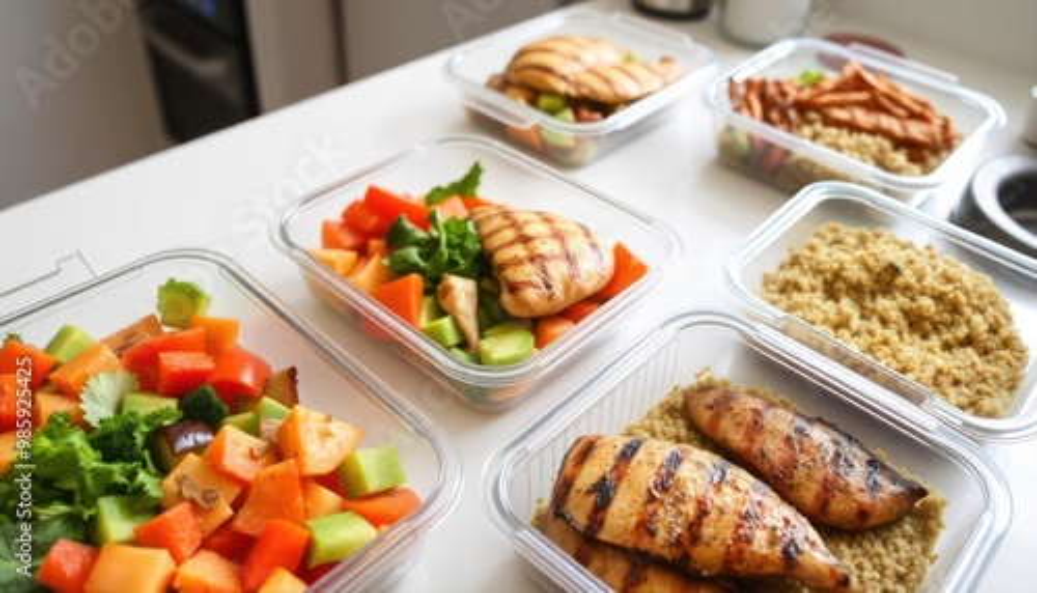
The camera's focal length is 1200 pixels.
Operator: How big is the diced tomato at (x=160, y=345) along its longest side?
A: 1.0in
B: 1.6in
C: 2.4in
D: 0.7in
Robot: B
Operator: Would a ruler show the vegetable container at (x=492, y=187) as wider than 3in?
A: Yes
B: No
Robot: A
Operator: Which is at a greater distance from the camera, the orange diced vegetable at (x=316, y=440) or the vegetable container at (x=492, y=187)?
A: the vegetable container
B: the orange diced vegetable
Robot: A
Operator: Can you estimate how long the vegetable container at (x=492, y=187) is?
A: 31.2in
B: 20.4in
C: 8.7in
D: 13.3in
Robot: C
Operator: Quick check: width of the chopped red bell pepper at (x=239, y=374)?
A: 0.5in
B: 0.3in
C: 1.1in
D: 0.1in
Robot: C
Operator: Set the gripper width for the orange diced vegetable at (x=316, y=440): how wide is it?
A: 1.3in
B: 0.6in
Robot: A
